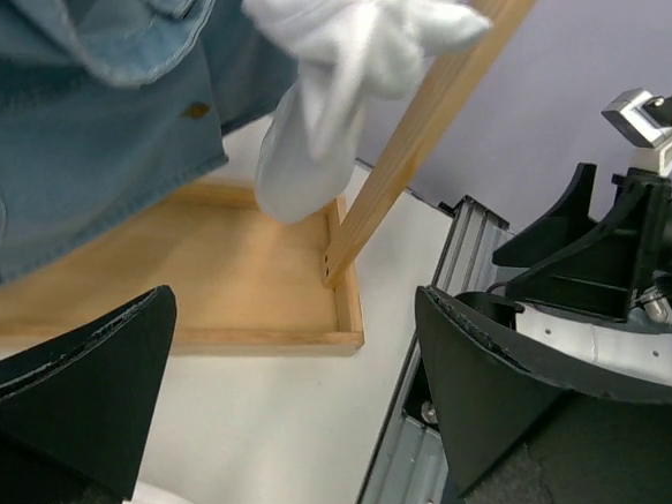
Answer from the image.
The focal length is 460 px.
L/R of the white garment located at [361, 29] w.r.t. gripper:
right
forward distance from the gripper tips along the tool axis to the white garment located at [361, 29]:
11.2 centimetres
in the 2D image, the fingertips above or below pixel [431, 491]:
above
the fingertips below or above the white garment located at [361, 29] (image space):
below
